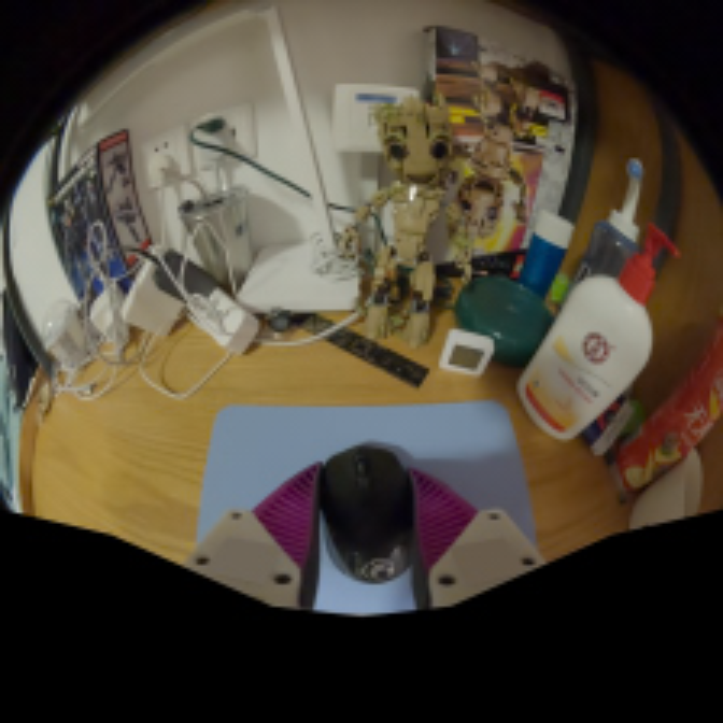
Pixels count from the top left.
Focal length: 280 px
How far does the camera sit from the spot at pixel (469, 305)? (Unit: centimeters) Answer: 27.2 centimeters.
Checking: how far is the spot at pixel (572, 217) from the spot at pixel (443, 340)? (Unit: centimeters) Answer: 29.1 centimeters.
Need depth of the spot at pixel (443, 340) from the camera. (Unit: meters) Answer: 0.291 meters.
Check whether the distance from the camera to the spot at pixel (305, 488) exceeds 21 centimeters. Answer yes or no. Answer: No.
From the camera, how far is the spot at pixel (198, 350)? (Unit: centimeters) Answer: 28.1 centimeters.
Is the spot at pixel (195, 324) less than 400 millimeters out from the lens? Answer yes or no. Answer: Yes.
